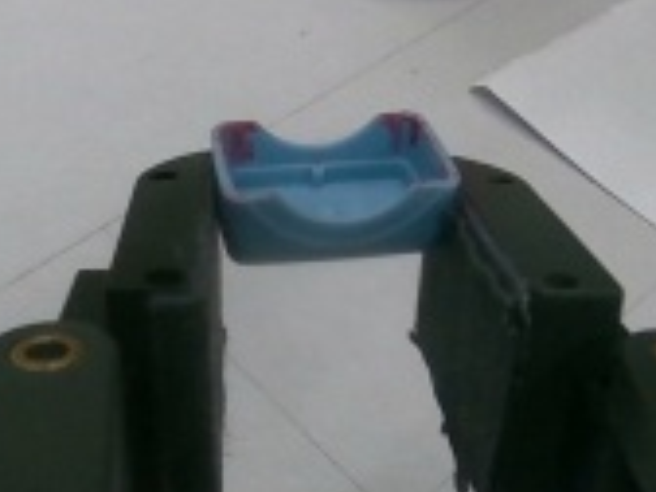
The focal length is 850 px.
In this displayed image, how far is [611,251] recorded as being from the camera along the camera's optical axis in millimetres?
193

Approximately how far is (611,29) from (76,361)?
0.686 feet

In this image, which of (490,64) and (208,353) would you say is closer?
(208,353)

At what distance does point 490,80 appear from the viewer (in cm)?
22.7

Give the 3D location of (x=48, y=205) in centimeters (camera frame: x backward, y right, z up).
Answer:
(-18.9, -6.4, 0.9)

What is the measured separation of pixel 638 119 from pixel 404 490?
12.1 cm

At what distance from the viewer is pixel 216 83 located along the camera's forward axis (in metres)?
0.219

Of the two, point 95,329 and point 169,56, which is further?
point 169,56

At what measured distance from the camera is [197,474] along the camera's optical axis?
0.085m

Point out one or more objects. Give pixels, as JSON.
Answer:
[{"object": "blue cap", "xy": [333, 193]}]

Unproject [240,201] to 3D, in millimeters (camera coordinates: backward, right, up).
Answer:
(-103, -11, 5)

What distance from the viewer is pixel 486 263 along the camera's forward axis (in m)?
0.092

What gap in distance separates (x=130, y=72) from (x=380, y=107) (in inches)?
2.56

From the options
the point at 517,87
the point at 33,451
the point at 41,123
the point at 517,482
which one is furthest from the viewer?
the point at 517,87

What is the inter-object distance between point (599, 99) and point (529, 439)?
0.157 metres

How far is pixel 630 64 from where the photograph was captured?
0.235 metres

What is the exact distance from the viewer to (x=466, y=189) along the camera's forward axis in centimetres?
10.4

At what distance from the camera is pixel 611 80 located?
0.231m
